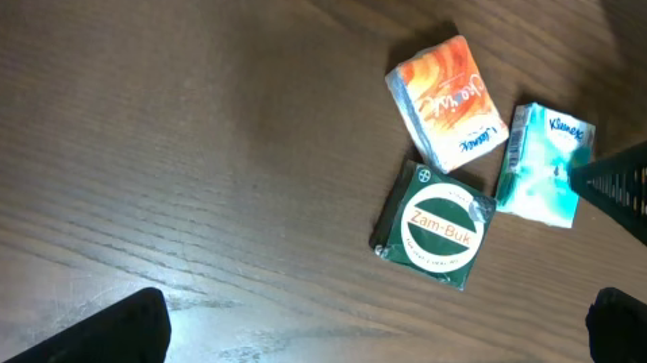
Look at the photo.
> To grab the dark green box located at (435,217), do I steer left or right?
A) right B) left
A
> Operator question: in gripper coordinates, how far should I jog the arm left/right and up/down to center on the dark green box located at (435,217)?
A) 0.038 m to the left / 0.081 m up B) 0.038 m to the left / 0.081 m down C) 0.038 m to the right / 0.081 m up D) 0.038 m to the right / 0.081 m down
D
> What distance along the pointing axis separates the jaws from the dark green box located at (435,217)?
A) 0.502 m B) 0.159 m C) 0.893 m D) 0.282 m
B
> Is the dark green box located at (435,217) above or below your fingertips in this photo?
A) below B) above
B
